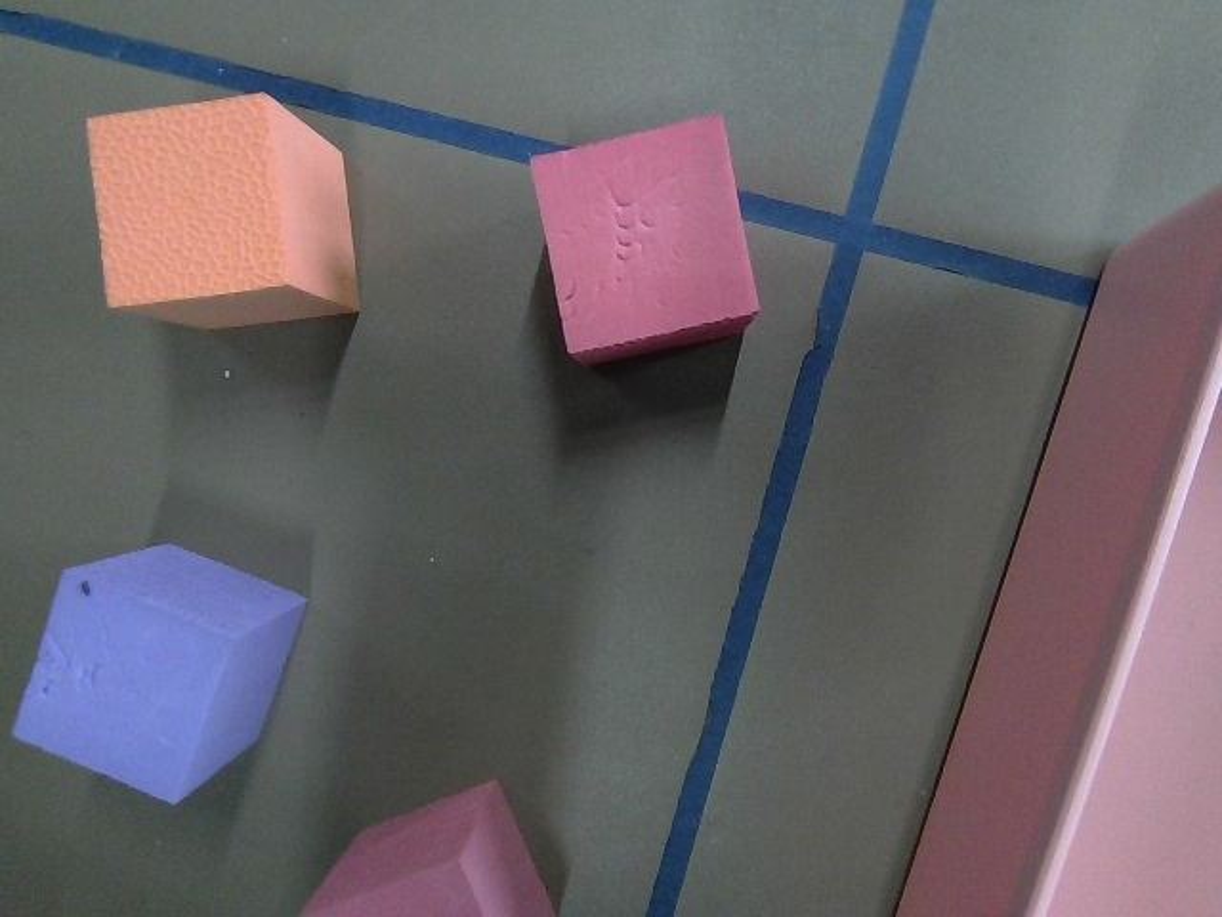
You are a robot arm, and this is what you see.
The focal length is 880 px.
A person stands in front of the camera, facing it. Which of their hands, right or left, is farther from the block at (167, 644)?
Left.
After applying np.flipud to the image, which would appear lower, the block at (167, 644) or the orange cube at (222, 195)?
The orange cube.
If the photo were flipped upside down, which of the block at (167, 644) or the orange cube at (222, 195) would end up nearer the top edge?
The block.
